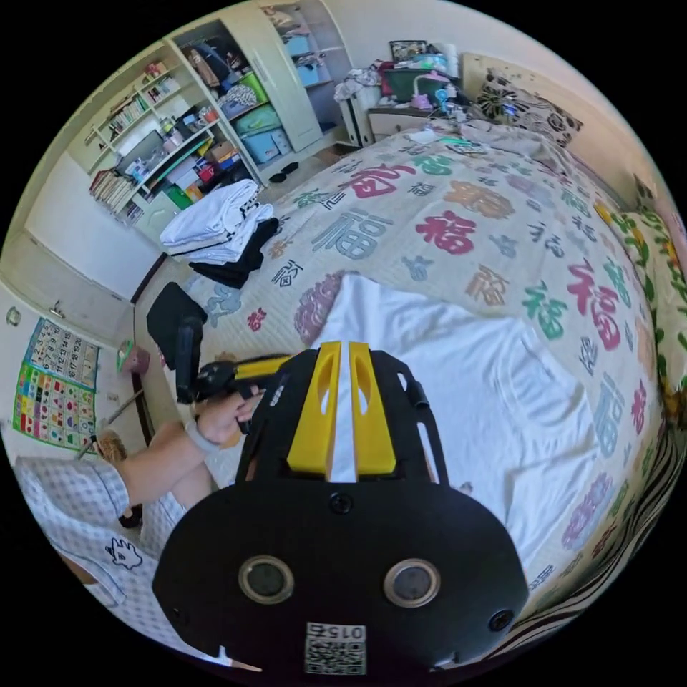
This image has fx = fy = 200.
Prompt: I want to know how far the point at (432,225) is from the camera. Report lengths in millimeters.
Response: 357 mm

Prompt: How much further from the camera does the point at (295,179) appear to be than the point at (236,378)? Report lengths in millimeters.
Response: 1284 mm

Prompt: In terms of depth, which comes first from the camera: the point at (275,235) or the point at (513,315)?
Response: The point at (513,315)

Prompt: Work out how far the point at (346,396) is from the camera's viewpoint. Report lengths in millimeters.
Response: 288 mm

